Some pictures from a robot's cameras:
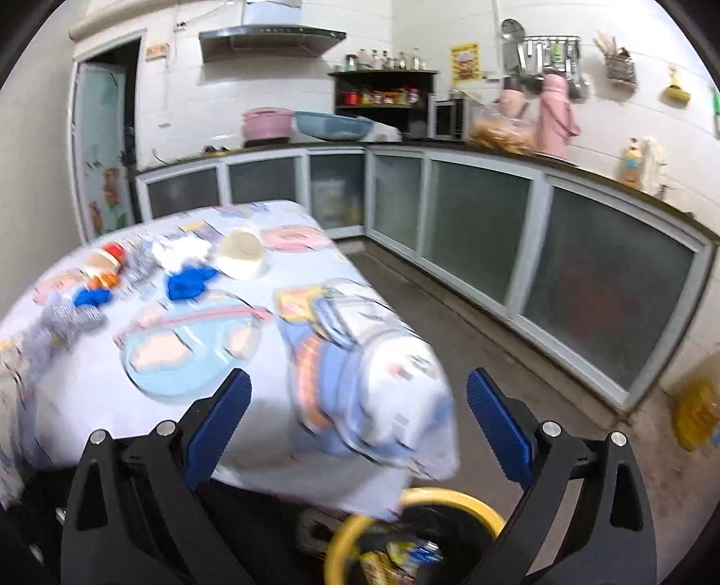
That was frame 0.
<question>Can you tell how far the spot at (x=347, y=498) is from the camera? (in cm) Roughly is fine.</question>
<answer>Approximately 27 cm.</answer>
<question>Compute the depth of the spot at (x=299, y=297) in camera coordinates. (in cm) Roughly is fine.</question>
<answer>Around 32 cm.</answer>
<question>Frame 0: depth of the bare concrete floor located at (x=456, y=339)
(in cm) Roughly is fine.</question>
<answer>Estimated at 109 cm.</answer>
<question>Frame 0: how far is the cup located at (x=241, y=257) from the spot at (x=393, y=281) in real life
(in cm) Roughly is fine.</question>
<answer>They're about 121 cm apart.</answer>
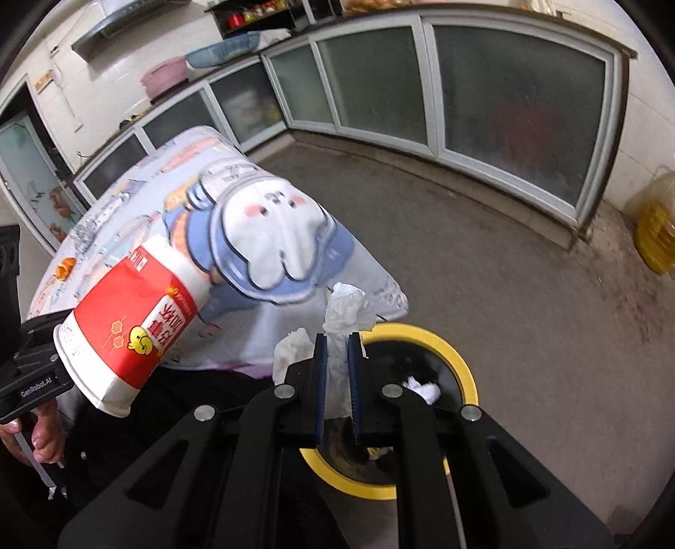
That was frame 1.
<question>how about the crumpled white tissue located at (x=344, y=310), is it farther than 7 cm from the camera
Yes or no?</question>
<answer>yes</answer>
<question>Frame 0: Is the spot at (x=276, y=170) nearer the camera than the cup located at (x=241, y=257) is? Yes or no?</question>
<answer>no</answer>
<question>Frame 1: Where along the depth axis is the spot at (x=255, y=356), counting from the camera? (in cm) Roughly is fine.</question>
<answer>The spot at (x=255, y=356) sits about 33 cm away.</answer>
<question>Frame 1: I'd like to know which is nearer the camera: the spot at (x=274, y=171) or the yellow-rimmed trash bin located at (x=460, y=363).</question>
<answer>the yellow-rimmed trash bin located at (x=460, y=363)</answer>
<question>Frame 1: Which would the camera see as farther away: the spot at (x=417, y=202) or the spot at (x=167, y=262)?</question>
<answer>Farther: the spot at (x=417, y=202)</answer>
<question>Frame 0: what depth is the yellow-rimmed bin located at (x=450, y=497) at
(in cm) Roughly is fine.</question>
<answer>Estimated at 32 cm.</answer>
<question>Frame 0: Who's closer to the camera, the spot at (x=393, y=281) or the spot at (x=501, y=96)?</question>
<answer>That would be the spot at (x=501, y=96).</answer>
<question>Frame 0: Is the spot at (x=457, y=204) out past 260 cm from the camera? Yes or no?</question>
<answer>no</answer>
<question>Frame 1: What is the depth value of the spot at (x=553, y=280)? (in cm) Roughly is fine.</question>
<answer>62 cm, roughly.</answer>
